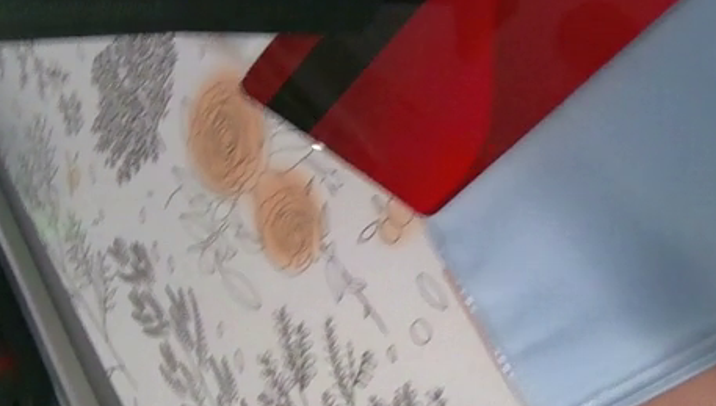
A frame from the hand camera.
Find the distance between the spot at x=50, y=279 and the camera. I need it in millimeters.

306

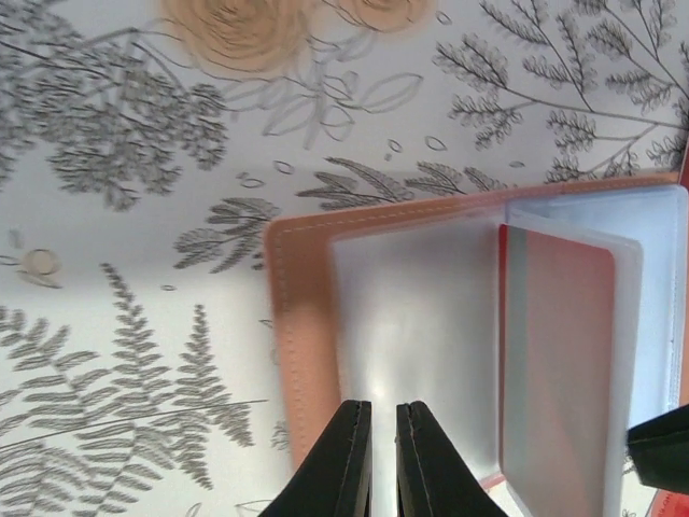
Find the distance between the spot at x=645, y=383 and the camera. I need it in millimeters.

161

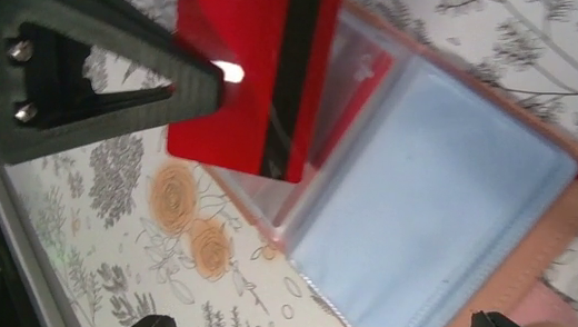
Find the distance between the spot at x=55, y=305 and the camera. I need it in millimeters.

336

